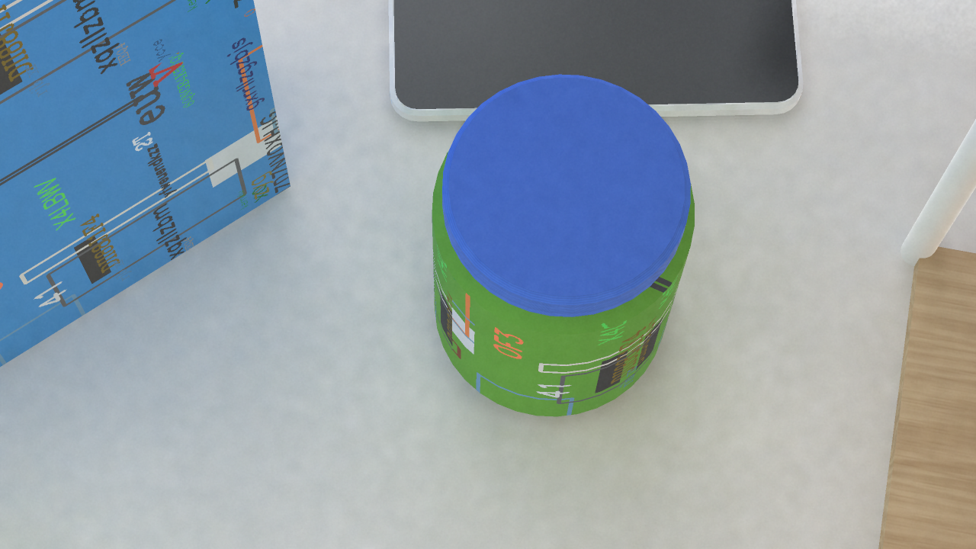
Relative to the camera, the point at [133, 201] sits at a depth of 66.3cm.
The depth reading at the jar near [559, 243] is 60.3cm.
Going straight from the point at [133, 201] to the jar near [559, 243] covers 15.0cm.
